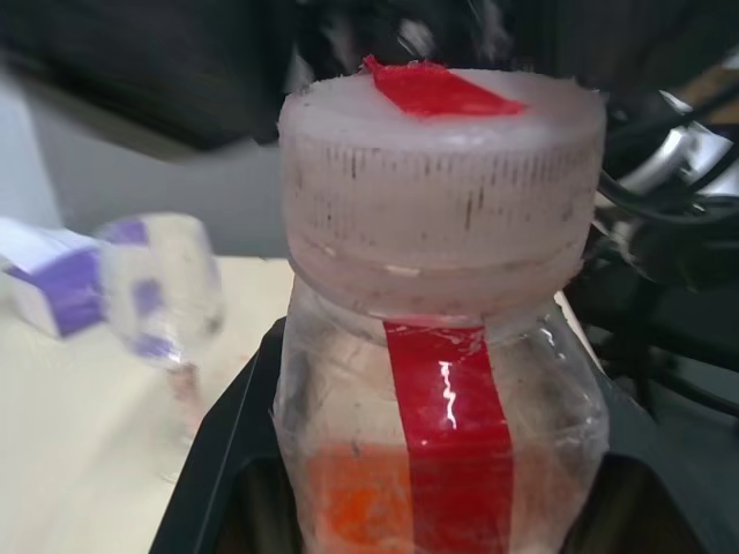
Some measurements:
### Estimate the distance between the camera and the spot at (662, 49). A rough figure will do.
That's 7 centimetres.

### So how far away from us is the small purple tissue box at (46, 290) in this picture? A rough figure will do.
Close to 47 centimetres.

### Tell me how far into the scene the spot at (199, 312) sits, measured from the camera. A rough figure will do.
That's 28 centimetres.

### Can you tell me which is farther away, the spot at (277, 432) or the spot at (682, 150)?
That would be the spot at (682, 150).

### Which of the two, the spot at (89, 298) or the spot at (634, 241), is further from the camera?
I'd go with the spot at (89, 298).

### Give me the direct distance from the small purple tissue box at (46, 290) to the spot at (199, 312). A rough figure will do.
Just about 29 centimetres.

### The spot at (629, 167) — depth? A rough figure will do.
Maybe 25 centimetres.

